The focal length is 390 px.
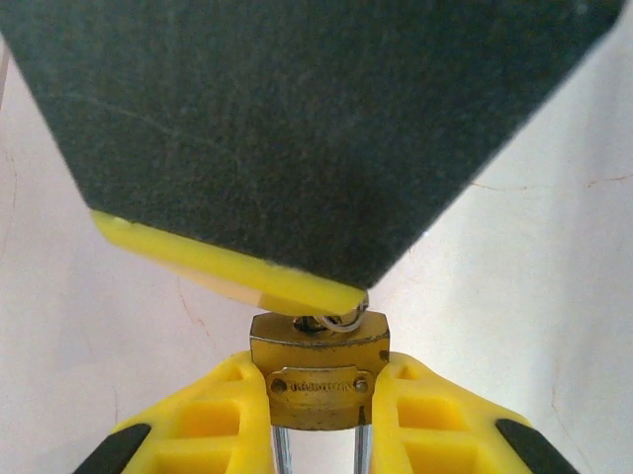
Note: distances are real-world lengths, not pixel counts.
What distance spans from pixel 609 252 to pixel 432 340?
83mm

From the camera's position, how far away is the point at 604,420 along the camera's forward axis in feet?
0.50

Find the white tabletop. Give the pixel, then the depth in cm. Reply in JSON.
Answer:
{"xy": [533, 257], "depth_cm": 17.0}

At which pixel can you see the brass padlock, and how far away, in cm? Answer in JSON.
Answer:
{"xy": [317, 380], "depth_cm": 8.0}

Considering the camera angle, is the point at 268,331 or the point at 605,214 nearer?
the point at 268,331

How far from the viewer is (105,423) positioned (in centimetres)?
30.3

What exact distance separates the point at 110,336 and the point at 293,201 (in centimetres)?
32.4

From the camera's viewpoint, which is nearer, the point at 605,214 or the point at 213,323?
the point at 605,214

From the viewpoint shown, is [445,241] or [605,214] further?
[445,241]

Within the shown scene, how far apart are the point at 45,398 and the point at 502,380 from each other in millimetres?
380

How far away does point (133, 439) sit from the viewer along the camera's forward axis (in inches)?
2.34

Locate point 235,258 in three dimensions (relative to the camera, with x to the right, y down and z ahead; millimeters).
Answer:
(-10, 3, 47)

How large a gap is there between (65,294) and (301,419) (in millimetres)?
341

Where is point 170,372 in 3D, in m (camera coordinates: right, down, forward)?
(-0.103, 0.096, 0.272)

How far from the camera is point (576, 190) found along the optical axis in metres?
0.16

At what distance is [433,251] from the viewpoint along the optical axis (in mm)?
191

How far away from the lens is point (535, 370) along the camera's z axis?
6.55 inches

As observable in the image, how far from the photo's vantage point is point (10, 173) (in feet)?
1.35

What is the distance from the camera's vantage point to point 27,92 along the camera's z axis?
409 mm
